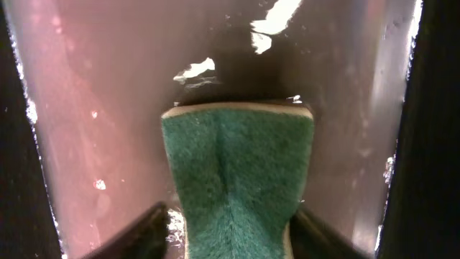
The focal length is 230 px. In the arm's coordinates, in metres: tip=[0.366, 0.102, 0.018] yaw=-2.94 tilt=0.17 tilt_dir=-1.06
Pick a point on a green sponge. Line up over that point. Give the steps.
Green sponge: at (238, 143)
Where the gripper would land: (227, 214)
Gap right in the image ≈ 0.004 m
Gap up in the image ≈ 0.030 m
Image right, in the arm's axes = (cos(yaw), sin(yaw)) = (cos(-2.94), sin(-2.94)) = (-0.980, -0.200)
Image up, in the arm's axes = (-sin(yaw), cos(yaw)) = (0.200, -0.980)
Move = gap right * image right + gap up * image up = 0.004 * (-0.980, -0.200) + 0.030 * (0.200, -0.980) = (0.002, -0.030) m
New position = tip + move = (0.366, 0.102) + (0.002, -0.030) = (0.368, 0.072) m
Length of the move = sqrt(0.002^2 + (-0.030)^2) = 0.030 m
Lined up already (within 0.02 m)? 0.030 >= 0.02, so no
